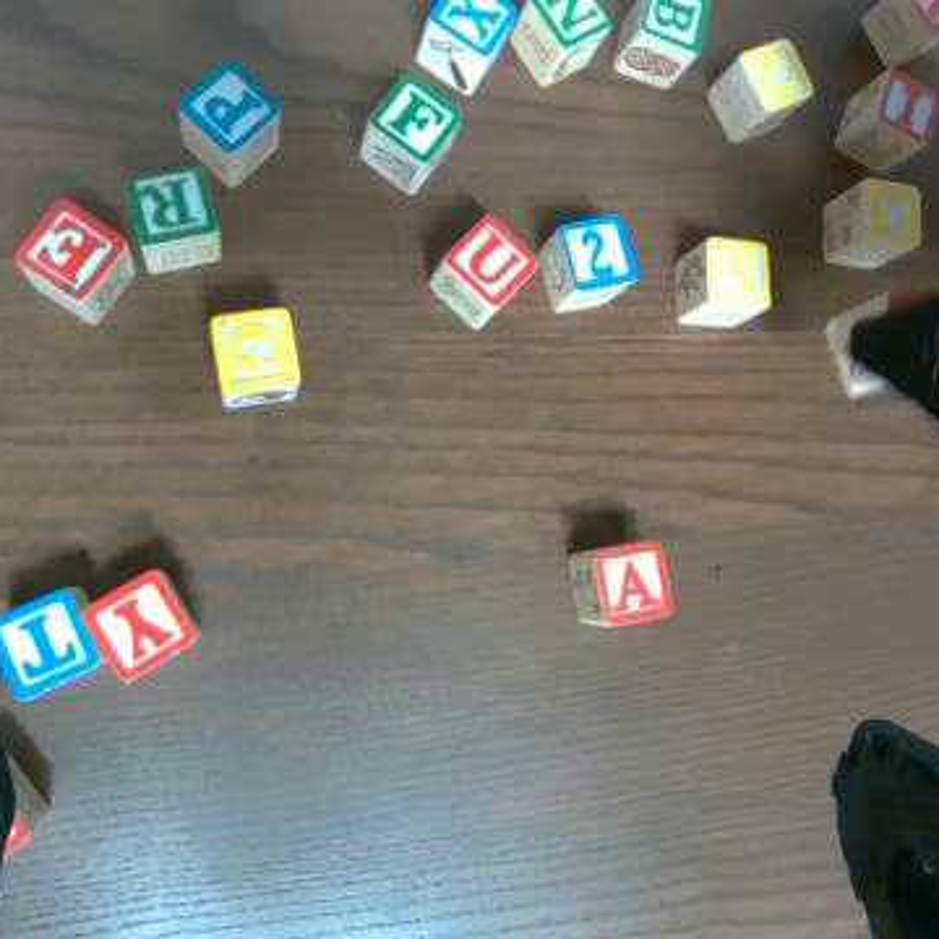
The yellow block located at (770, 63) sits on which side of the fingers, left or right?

right

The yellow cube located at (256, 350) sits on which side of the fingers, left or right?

left

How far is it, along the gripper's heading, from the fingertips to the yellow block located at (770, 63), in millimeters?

358 mm

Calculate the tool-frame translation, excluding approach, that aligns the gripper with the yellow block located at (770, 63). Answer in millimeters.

162 mm to the right, then 70 mm up

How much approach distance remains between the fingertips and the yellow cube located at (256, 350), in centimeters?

23.7 cm

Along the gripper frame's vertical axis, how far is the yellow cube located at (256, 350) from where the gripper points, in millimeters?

29 mm down

